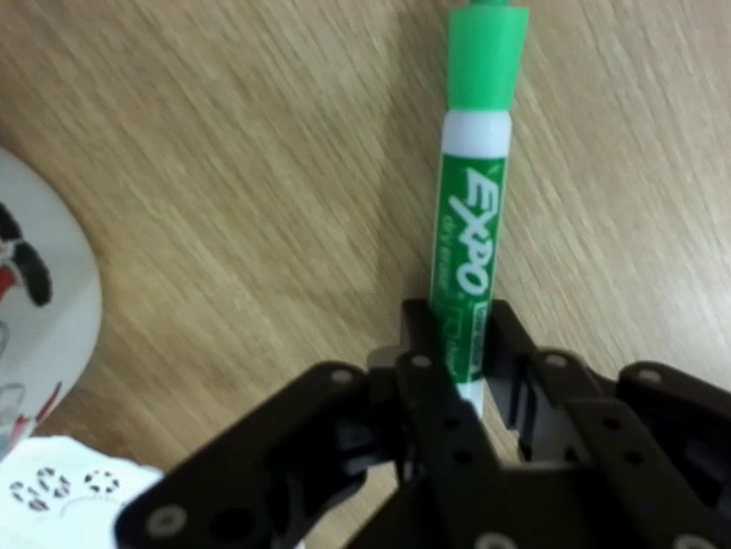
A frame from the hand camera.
Q: From the viewpoint of this shot, is the green marker @ column 470, row 237 under 27 cm away? Reply YES or NO.
A: YES
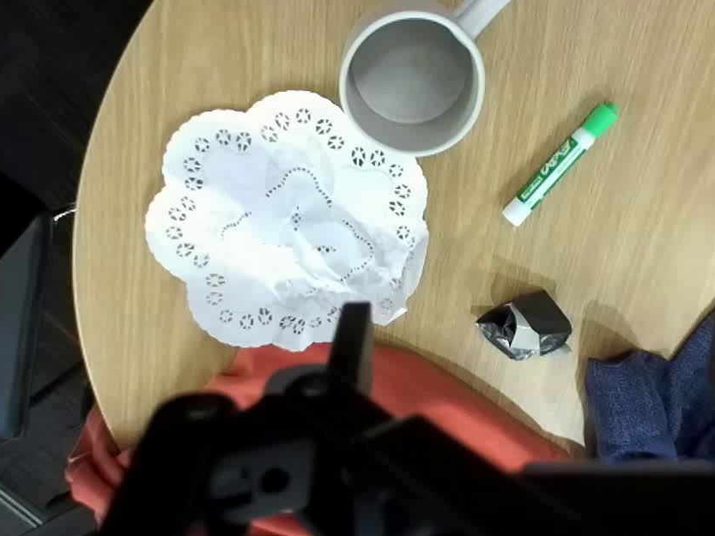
Q: From the viewpoint of this shot, is the white lacy doily @ column 287, row 227 under 70 cm away? Reply YES or NO.
A: YES
